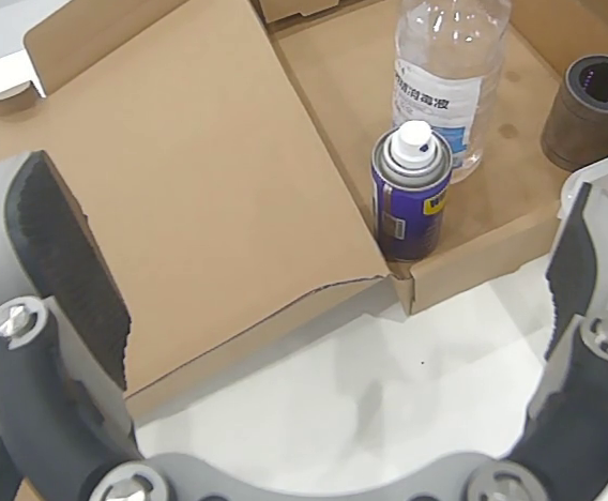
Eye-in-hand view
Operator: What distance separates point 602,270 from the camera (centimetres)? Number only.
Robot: 9.6
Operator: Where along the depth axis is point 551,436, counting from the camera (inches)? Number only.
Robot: 2.9
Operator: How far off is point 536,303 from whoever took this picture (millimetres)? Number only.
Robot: 327
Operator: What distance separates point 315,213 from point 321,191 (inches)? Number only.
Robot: 0.6
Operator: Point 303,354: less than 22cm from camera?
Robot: No.
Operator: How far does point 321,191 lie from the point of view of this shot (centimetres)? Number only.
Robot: 30.7
